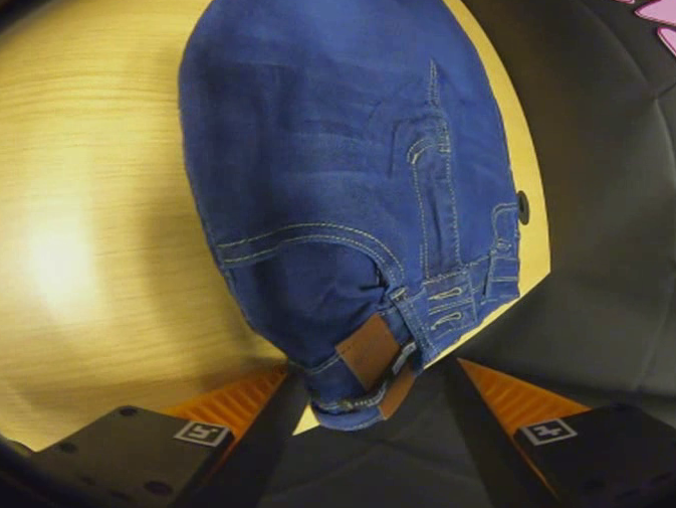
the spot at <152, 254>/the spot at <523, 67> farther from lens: the spot at <523, 67>
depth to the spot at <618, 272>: 326 millimetres
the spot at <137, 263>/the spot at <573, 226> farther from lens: the spot at <573, 226>
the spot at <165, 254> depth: 119 millimetres
